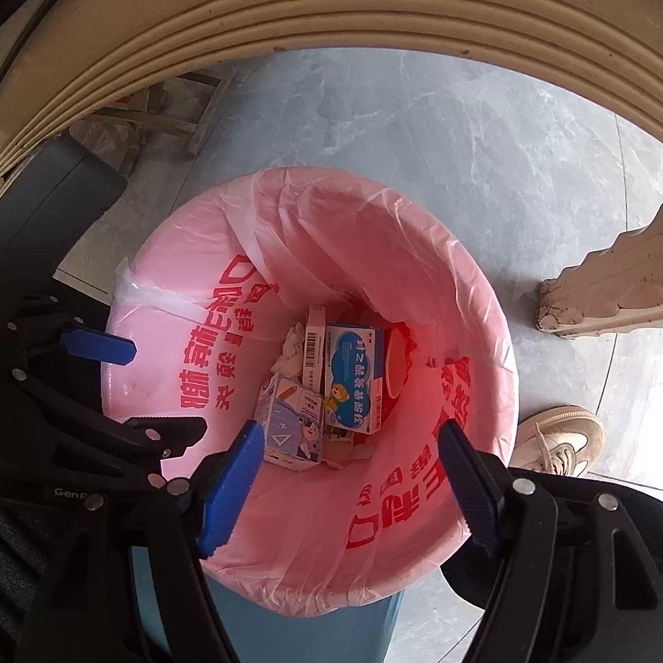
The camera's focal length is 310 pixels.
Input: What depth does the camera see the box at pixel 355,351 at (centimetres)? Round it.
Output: 32 centimetres
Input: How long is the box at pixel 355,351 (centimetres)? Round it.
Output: 11 centimetres
